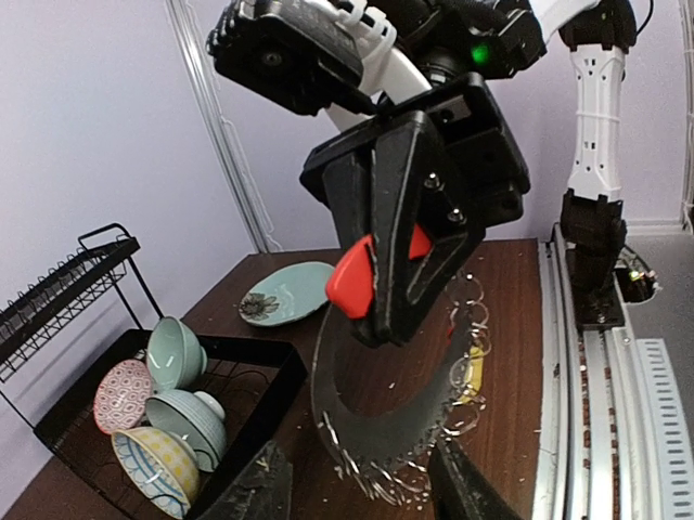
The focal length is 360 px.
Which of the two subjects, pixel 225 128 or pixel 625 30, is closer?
pixel 625 30

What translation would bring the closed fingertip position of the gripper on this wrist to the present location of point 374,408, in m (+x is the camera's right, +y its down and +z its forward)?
(0.019, 0.110, 0.315)

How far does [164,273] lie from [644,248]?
3.061 feet

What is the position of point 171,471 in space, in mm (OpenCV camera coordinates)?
(-173, 188, 275)

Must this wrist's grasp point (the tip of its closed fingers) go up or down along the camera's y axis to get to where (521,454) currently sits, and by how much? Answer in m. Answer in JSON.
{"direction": "down", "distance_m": 0.127}

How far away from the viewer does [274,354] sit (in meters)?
0.470

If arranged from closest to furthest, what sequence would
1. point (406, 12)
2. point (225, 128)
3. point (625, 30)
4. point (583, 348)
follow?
point (406, 12) → point (625, 30) → point (583, 348) → point (225, 128)

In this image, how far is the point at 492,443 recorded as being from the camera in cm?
32.4

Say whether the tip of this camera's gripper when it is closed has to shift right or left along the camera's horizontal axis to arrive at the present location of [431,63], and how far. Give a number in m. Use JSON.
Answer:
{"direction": "right", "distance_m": 0.042}

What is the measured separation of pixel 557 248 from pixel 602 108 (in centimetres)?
29.6

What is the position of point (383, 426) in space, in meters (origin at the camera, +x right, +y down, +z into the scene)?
(0.009, 0.056, 0.123)

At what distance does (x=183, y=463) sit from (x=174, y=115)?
732 mm

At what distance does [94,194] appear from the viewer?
1.821 feet

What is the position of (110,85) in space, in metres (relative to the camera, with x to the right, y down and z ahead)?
(-0.503, -0.378, 0.558)

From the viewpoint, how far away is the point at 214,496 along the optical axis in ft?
0.931

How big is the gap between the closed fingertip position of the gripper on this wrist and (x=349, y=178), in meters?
0.104

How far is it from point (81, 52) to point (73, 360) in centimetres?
59.0

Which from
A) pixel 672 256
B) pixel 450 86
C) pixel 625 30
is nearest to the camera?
pixel 450 86

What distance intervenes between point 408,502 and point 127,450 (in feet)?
1.018

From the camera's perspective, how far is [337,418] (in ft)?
0.343

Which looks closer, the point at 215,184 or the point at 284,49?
the point at 284,49

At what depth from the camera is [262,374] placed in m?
0.481

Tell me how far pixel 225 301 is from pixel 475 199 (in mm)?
687

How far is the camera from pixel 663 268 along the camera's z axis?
44.2 centimetres

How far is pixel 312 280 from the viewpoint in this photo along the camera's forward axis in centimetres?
69.4

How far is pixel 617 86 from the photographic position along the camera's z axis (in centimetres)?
31.8

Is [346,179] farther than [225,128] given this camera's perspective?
No
